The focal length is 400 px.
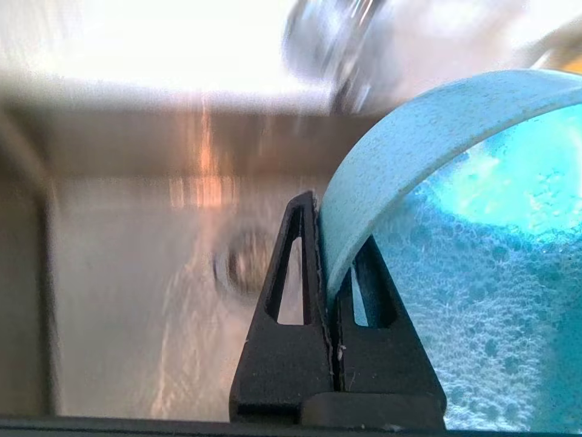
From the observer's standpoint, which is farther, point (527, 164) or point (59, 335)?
point (59, 335)

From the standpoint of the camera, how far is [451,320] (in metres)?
0.151

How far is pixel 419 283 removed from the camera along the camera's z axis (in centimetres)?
15.4

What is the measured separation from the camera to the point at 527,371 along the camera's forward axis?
0.139 metres

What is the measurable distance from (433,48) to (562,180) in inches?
13.13

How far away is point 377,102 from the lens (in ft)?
1.292

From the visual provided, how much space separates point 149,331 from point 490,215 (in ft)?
1.260

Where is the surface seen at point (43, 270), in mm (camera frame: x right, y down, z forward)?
(-254, 53, 393)

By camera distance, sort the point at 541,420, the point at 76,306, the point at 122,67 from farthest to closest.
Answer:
the point at 76,306, the point at 122,67, the point at 541,420

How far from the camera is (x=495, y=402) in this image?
0.445 feet

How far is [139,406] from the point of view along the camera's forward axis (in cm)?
41.0

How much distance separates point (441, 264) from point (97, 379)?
0.387m

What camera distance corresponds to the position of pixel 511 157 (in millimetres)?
137

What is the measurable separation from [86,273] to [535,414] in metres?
0.407

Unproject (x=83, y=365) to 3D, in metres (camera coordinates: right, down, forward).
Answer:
(-0.215, 0.151, 0.395)

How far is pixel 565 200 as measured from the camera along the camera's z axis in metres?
0.139

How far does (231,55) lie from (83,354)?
33.0cm

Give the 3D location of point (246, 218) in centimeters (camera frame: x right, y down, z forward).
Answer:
(-5.6, -0.1, 49.7)

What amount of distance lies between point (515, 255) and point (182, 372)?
0.383m

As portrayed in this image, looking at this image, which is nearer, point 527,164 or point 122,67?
point 527,164

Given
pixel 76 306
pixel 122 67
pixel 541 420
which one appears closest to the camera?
pixel 541 420

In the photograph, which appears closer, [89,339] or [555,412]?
[555,412]

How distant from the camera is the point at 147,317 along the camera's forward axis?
43.0cm
